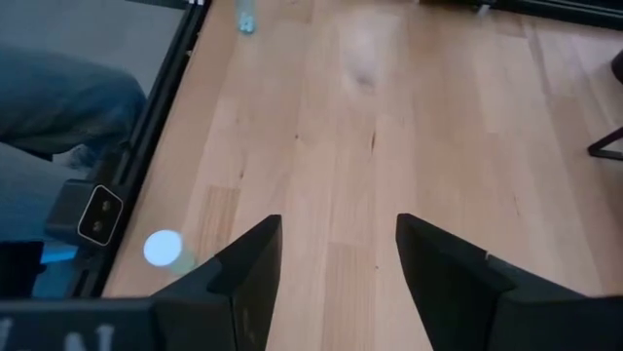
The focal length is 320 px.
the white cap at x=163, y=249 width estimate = 3 centimetres
